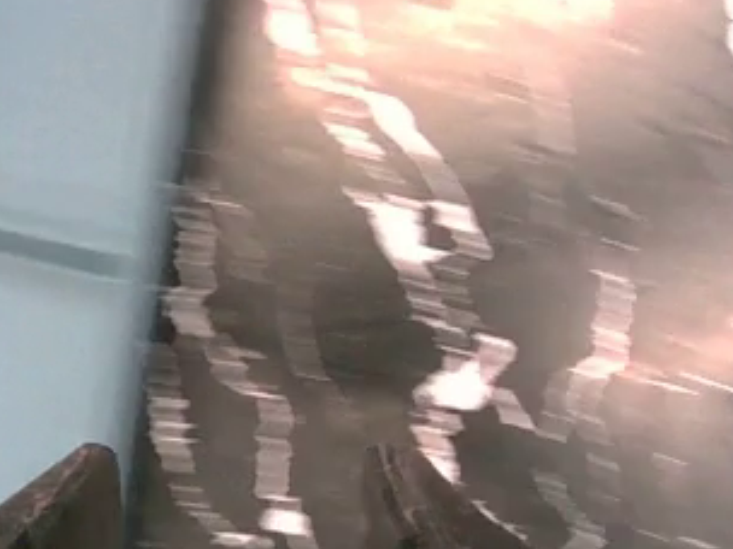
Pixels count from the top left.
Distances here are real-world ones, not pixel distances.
Q1. Pixel (481, 205) from pixel (606, 138), distance?
A1. 31 millimeters

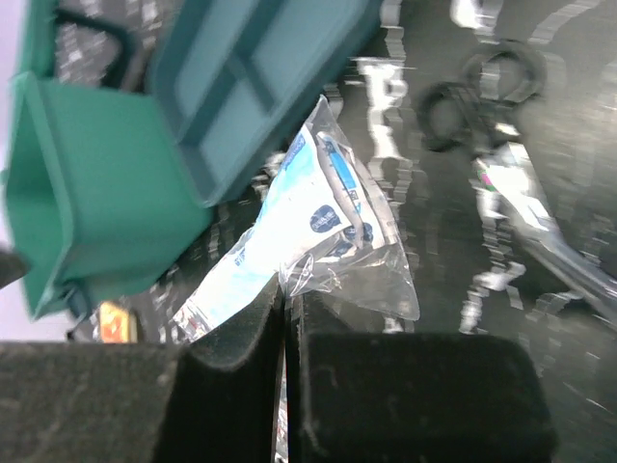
Q2. Pixel (247, 30) from pixel (262, 84), distance?
A2. 38 millimeters

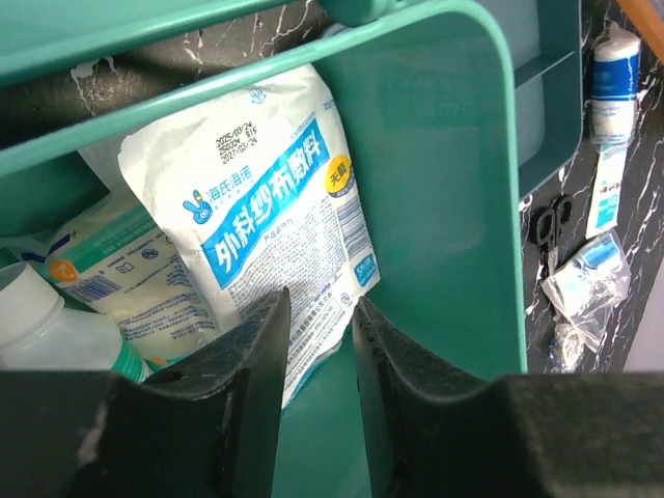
Q3. Pixel (450, 180) from pixel (100, 18), distance?
A3. 106 millimeters

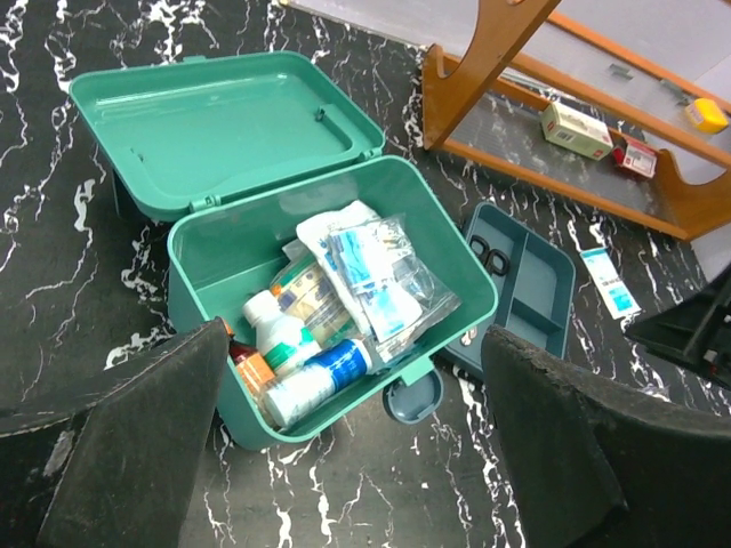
Q4. Pixel (350, 450) from pixel (154, 430), distance?
A4. 313 millimeters

